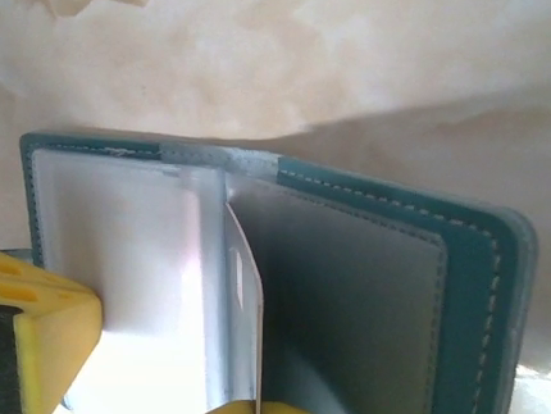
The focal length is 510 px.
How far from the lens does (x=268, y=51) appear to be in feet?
0.38

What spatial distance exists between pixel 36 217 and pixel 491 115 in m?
0.14

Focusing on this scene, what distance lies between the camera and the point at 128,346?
0.489ft

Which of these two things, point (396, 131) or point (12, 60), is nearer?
point (396, 131)

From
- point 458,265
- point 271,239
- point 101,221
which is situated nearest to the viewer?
point 458,265

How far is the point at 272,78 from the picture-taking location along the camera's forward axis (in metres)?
0.12

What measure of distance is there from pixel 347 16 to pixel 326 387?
0.08 m

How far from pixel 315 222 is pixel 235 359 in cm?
4.8

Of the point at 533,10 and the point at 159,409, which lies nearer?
the point at 533,10

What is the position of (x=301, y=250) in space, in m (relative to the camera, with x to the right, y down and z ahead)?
(0.006, 0.010, 0.114)

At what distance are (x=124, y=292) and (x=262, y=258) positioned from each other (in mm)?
48

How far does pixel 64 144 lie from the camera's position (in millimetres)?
153

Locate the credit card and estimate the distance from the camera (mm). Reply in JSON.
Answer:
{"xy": [246, 308], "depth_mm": 122}

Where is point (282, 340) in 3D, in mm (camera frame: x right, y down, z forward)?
(2, 33, 122)

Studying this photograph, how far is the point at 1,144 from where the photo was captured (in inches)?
6.84

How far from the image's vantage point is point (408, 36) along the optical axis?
102 millimetres

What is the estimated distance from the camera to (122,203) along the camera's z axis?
13.9cm

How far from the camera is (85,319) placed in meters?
0.14
